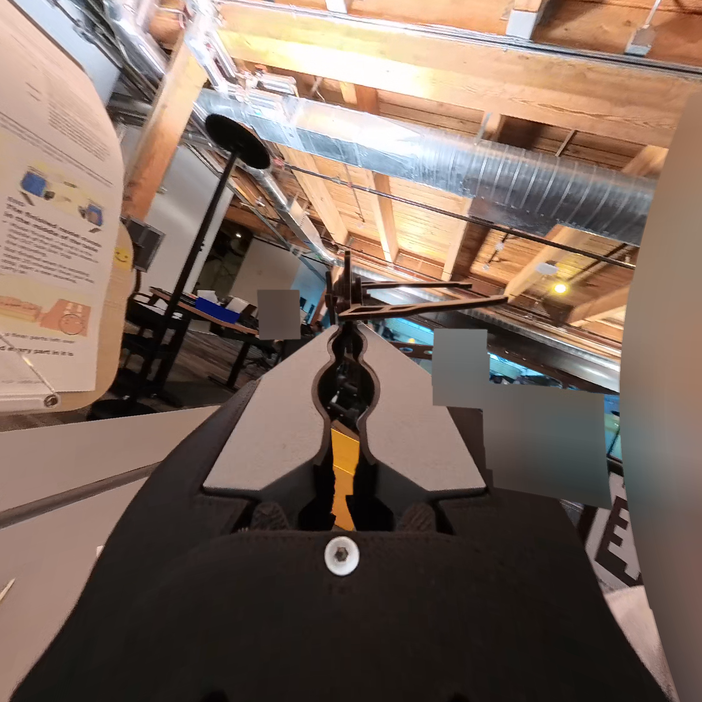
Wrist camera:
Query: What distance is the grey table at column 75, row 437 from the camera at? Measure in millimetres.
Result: 468
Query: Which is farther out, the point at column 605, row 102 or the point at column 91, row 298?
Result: point at column 605, row 102
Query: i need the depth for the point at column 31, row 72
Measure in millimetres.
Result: 283
